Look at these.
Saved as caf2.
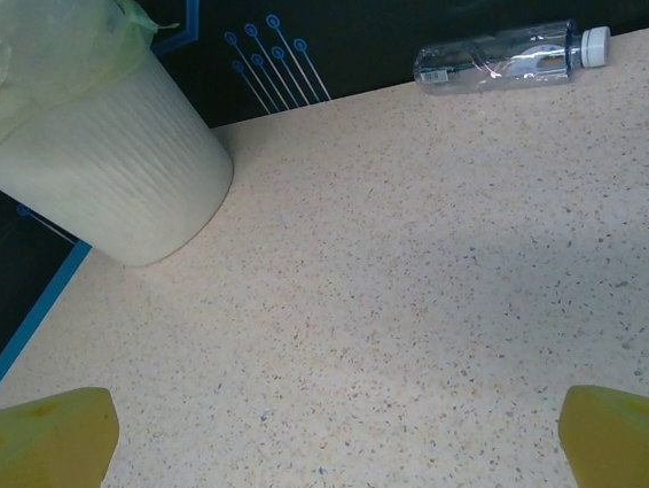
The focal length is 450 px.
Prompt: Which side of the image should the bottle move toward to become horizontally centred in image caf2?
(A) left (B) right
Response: (A)

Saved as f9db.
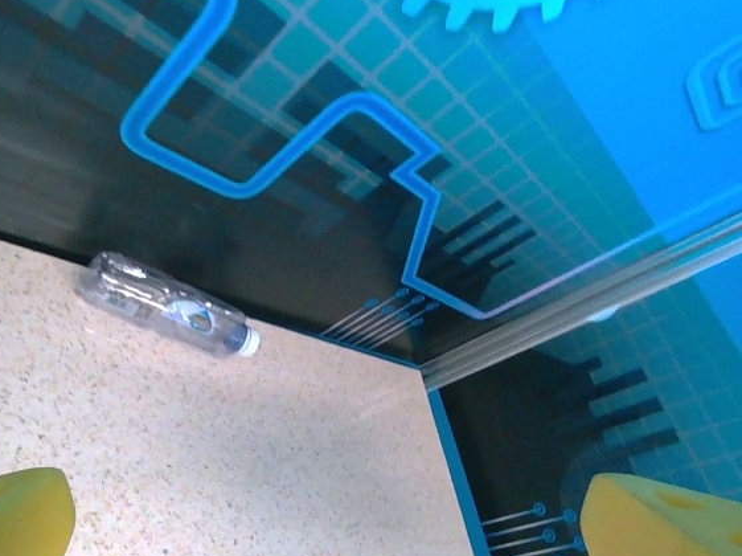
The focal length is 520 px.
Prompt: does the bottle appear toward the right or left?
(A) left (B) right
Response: (A)

